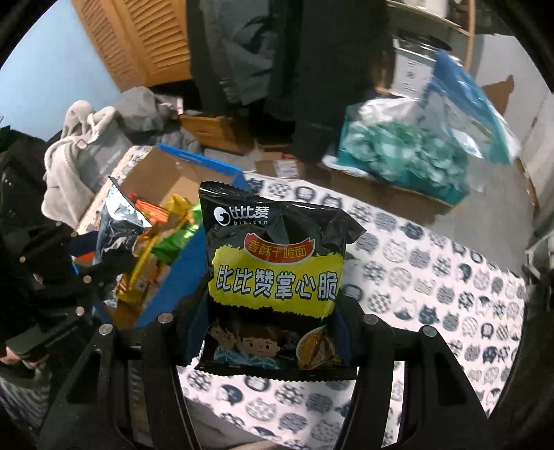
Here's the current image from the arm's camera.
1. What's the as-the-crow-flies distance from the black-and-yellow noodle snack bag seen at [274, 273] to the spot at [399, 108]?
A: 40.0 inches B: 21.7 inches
B: 21.7 inches
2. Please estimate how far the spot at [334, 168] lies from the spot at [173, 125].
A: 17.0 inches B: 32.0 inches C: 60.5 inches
B: 32.0 inches
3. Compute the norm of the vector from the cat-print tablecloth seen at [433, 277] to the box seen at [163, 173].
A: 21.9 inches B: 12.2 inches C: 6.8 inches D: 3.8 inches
A: 21.9 inches
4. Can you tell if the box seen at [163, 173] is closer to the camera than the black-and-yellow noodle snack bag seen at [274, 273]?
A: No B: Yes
A: No
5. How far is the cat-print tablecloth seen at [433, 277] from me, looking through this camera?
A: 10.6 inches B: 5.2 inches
A: 10.6 inches
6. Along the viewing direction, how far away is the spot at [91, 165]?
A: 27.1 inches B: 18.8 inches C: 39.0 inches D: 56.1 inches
B: 18.8 inches
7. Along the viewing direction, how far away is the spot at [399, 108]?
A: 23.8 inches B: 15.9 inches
B: 15.9 inches
